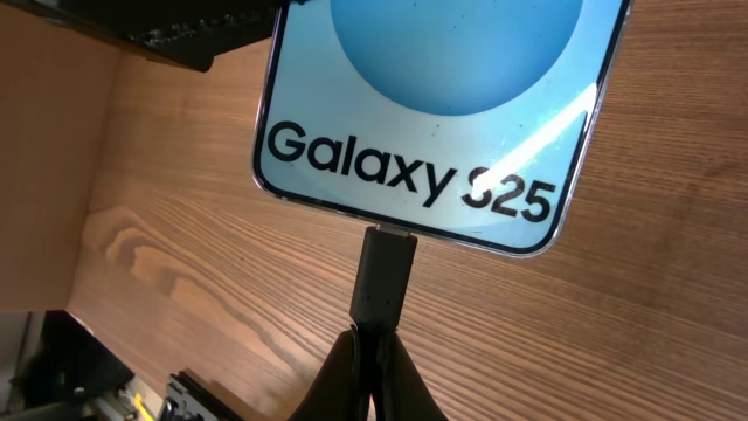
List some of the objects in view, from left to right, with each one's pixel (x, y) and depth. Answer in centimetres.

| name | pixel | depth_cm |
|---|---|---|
| black plastic part | [189, 34] | 9.1 |
| black plastic part | [386, 260] | 8.7 |

